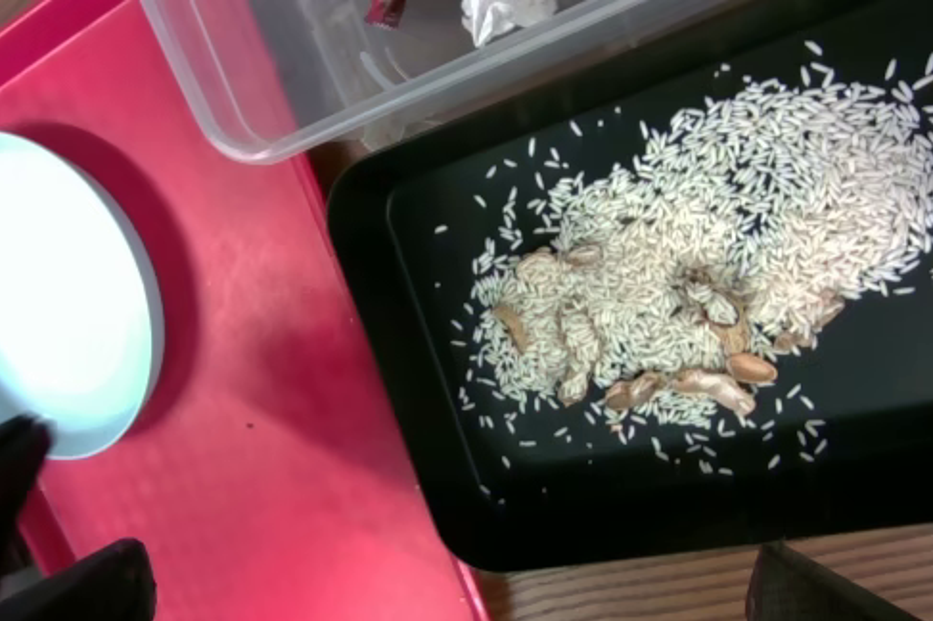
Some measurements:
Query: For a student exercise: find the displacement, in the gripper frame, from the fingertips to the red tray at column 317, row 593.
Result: left: 8 centimeters; down: 21 centimeters; forward: 20 centimeters
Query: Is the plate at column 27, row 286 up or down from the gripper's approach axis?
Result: down
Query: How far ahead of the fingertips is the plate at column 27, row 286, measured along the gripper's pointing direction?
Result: 27 centimeters
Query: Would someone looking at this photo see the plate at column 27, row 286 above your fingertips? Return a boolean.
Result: true
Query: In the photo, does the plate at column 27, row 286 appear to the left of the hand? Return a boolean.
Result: true
